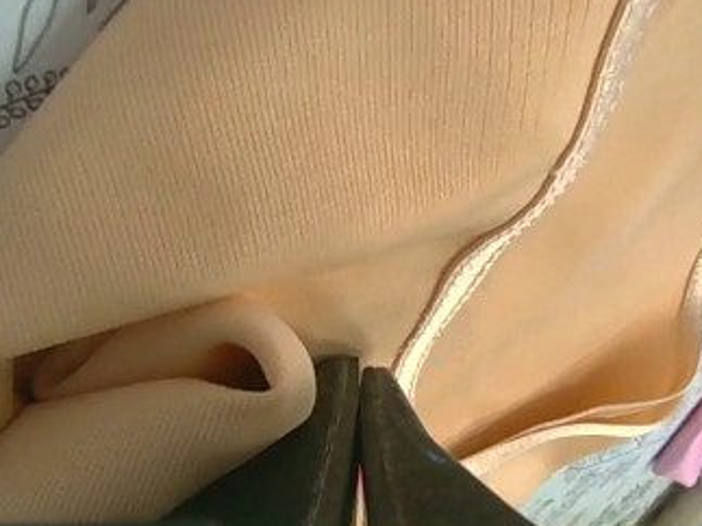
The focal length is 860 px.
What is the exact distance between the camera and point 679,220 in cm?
22.9

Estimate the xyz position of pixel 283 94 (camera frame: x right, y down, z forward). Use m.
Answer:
(-0.007, -0.018, 0.092)

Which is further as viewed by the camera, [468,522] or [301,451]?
[301,451]

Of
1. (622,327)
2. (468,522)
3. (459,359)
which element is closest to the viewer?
(468,522)

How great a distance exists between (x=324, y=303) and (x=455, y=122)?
35 mm

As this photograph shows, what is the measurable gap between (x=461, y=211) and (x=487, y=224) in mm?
17

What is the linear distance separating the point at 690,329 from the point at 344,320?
0.184 meters

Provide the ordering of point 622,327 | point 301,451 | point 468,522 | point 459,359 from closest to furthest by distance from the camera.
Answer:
point 468,522
point 301,451
point 459,359
point 622,327

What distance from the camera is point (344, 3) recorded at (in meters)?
0.091

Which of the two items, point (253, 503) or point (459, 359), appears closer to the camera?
point (253, 503)

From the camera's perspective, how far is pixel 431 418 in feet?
0.648

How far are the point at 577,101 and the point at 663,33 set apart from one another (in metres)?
0.047

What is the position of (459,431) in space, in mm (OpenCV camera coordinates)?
(28, 43, 217)

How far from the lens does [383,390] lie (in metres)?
0.126

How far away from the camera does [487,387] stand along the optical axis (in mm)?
209

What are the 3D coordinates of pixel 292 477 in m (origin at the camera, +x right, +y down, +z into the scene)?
(-0.006, 0.023, 0.091)

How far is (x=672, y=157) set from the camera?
0.198m

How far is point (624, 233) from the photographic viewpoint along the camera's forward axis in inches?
8.08

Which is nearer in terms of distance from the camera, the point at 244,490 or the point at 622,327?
the point at 244,490

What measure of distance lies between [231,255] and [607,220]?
0.120 m

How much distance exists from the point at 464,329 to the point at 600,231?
43 mm

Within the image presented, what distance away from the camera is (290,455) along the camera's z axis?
0.099m

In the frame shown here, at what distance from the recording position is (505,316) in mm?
188
